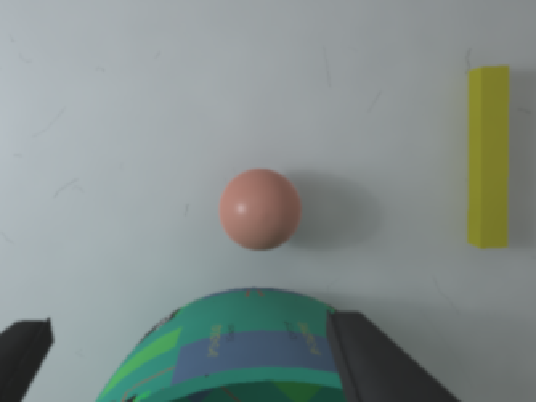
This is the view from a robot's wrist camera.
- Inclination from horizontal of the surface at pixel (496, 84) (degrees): 0°
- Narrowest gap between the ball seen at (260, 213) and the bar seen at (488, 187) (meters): 0.089 meters
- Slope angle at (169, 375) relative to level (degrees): 90°
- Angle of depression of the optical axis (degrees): 82°
